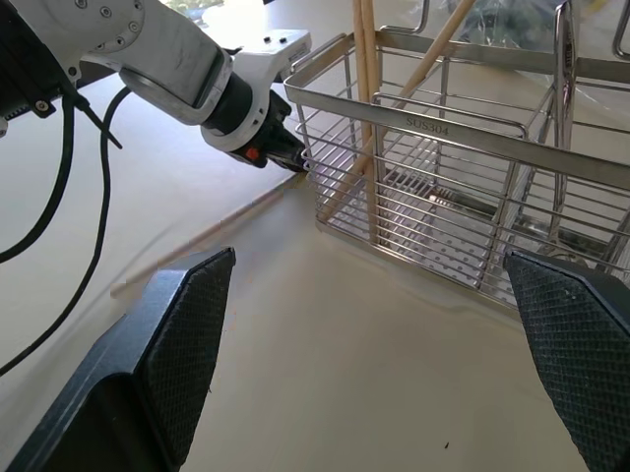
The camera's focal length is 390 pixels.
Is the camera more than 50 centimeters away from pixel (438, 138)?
no
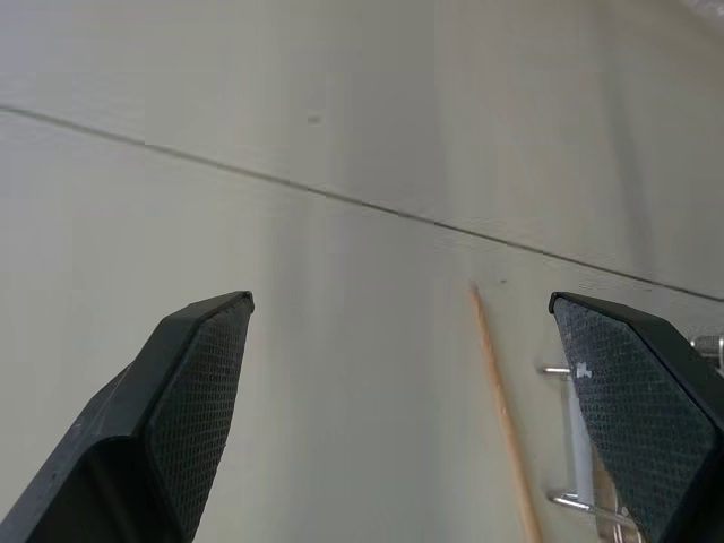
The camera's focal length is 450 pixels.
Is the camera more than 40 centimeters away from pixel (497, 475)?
no
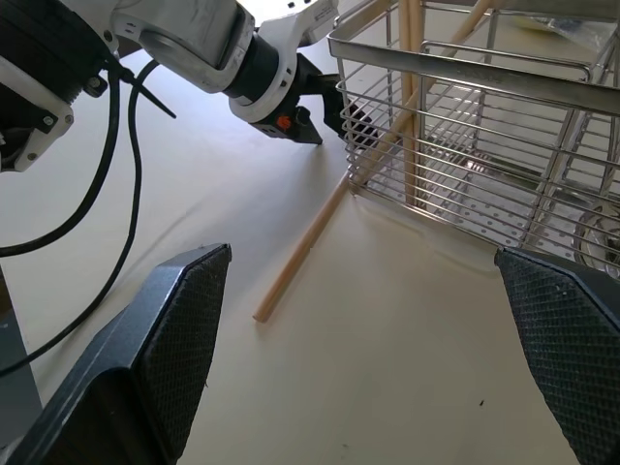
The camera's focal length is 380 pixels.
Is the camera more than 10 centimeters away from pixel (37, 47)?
yes
